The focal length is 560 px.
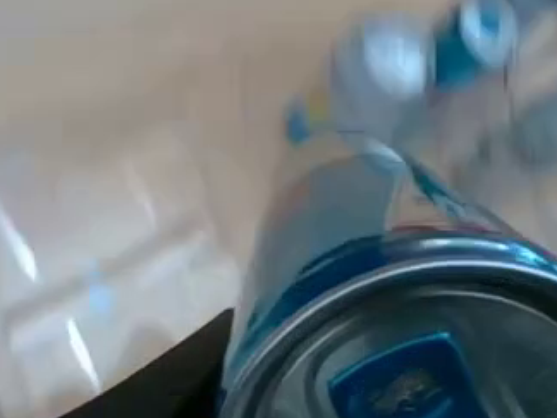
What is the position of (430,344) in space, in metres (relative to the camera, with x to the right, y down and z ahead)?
(0.018, 0.016, 0.064)

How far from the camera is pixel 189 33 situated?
433 mm

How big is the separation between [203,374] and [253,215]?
1.084 feet

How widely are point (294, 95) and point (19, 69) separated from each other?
190 millimetres

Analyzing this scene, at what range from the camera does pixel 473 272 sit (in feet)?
0.204

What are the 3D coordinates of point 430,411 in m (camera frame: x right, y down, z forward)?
(0.018, 0.025, 0.064)

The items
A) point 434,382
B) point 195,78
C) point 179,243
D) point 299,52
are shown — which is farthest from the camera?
point 299,52

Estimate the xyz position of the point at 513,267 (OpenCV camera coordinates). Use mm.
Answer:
(27, 7, 61)

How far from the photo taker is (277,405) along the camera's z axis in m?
0.067

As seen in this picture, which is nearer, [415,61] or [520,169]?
[415,61]

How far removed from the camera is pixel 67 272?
0.355 meters

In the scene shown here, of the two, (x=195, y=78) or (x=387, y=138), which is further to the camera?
(x=195, y=78)

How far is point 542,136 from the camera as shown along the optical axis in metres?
0.399

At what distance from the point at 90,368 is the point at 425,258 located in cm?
31.9

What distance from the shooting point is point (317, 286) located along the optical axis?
0.221 feet

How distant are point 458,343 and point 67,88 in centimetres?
37.5

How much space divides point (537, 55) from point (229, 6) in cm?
32.8

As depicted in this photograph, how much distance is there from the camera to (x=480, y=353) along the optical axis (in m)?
0.064

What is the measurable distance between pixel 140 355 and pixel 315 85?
0.810ft

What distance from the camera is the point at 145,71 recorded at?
41.2 centimetres

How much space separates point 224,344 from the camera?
0.087 m

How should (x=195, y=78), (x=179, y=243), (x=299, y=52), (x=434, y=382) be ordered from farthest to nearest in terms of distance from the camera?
1. (x=299, y=52)
2. (x=195, y=78)
3. (x=179, y=243)
4. (x=434, y=382)

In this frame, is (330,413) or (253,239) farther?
(253,239)
